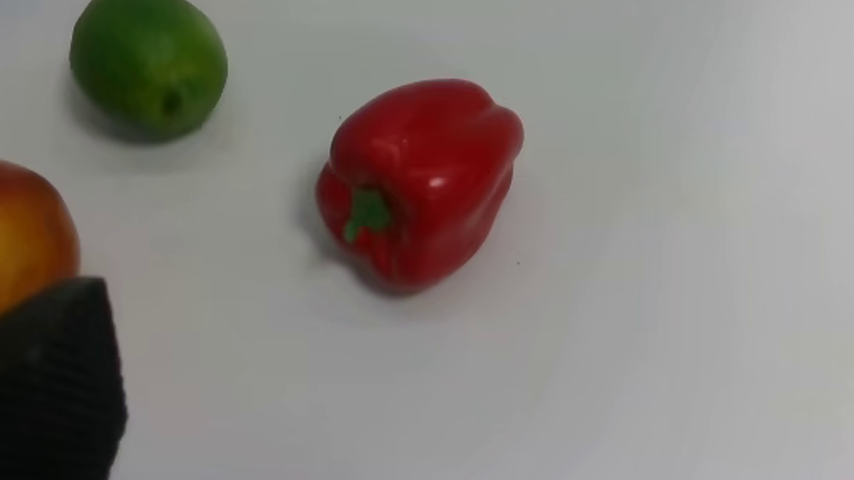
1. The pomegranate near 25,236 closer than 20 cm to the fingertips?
No.
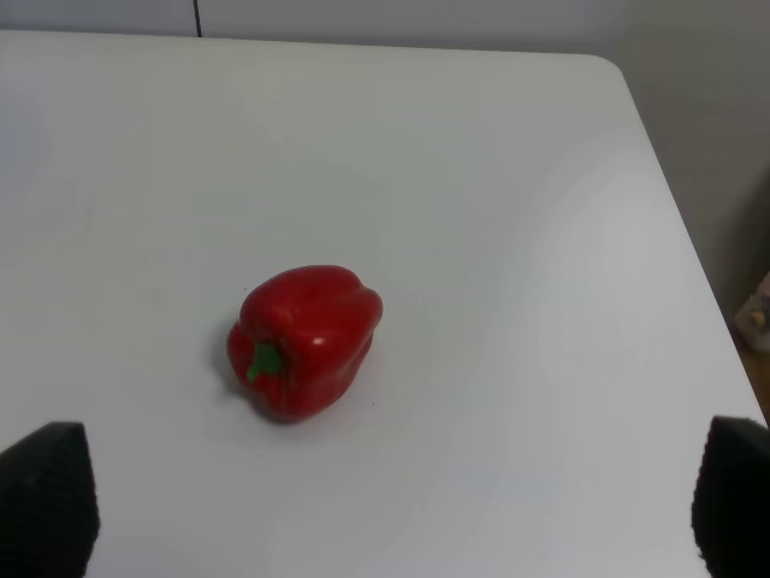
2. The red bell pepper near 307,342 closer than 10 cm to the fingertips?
No.
